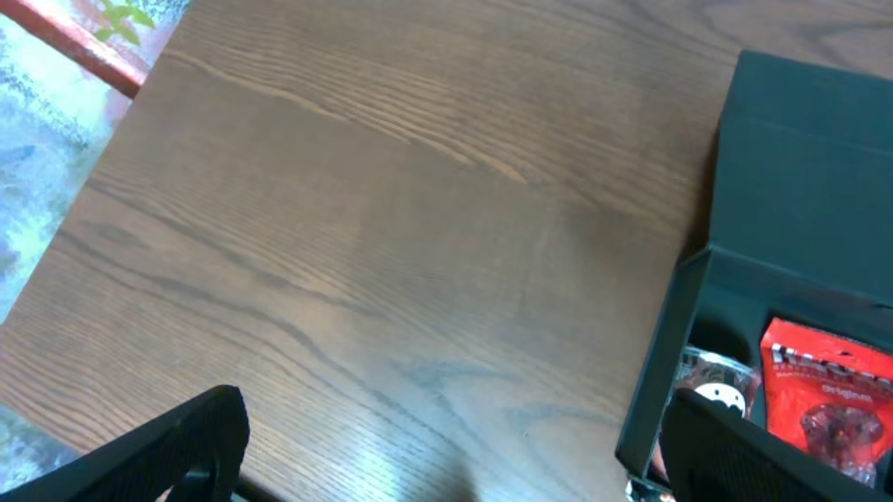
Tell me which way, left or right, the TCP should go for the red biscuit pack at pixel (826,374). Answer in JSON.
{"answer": "right"}
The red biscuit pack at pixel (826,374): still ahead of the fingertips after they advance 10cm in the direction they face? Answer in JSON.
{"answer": true}
